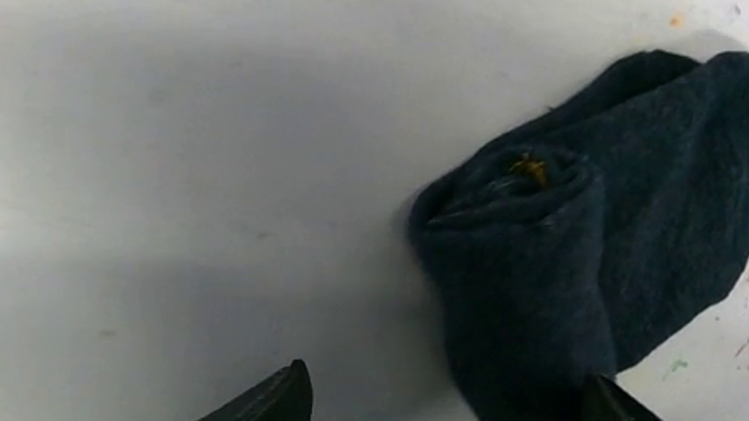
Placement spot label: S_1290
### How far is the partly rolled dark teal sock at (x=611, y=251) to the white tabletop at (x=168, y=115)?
Approx. 10.8 centimeters.

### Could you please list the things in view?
dark folded fabric, pale surface, two gripper fingertips

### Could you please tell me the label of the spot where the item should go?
S_1290

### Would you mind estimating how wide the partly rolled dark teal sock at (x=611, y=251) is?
Approx. 11.2 centimeters.

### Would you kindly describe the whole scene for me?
A dark blue-grey piece of fabric, folded and partly bunched up, lies on a pale surface with a few small coloured marks. A small orange-yellow detail shows near the fold in the fabric. Two dark gripper fingertips are visible at the bottom edge of the view.

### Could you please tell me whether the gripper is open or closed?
The gripper is open, with its two fingertips well apart.

